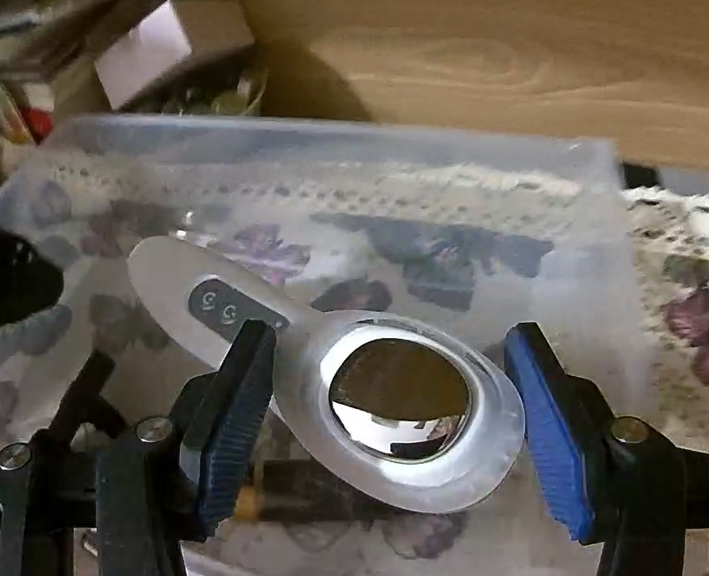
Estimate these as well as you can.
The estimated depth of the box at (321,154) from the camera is 8.0 inches.
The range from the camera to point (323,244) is 9.6 inches.
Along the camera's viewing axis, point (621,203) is 5.4 inches out.
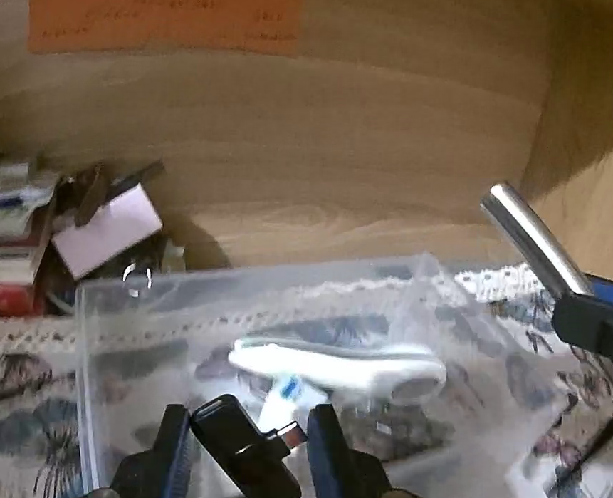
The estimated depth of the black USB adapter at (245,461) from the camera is 4.5 inches.
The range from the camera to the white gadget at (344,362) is 10.8 inches.
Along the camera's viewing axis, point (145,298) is 10.2 inches out.
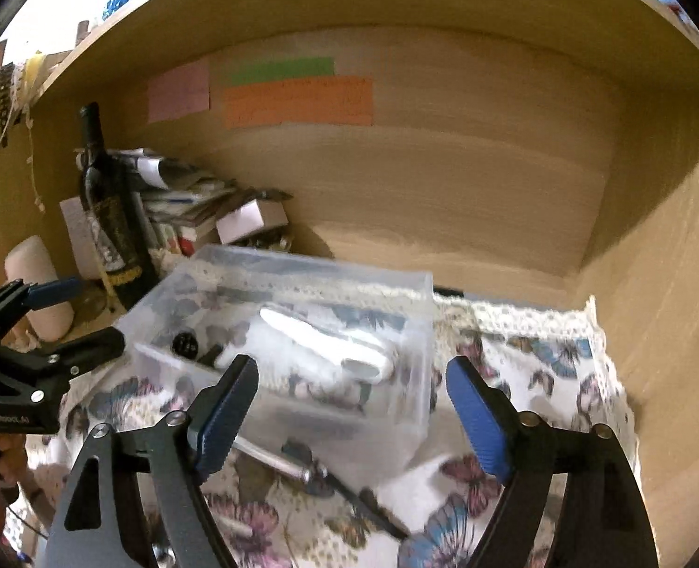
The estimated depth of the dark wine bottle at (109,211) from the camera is 9.7 inches.
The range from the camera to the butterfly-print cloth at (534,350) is 10.7 inches.
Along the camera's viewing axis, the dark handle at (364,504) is 6.2 inches out.
